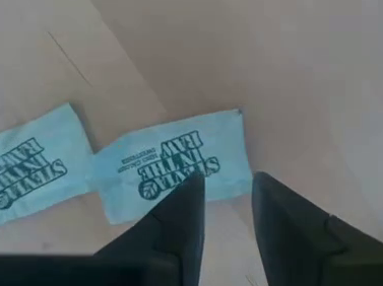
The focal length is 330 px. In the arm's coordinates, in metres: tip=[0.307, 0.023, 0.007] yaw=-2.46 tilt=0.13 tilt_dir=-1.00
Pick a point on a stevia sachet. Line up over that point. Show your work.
Stevia sachet: at (166, 164)
Spot straight below the gripper: (224, 167)
Offset right in the picture ≈ -0.022 m
Offset up in the picture ≈ 0.001 m
Picture right, in the arm's axes = (cos(yaw), sin(yaw)) = (cos(-2.46), sin(-2.46)) = (-0.777, -0.630)
Picture up, in the arm's axes = (-sin(yaw), cos(yaw)) = (0.630, -0.777)
Move = offset right * picture right + offset up * picture up = -0.022 * (-0.777, -0.630) + 0.001 * (0.630, -0.777) = (0.018, 0.013) m
Goal = tip + move = (0.307, 0.023) + (0.018, 0.013) = (0.325, 0.036) m
Distance to move = sqrt(0.018^2 + 0.013^2) = 0.022 m
Lined up before the move (within 0.02 m)? 0.022 >= 0.02, so no
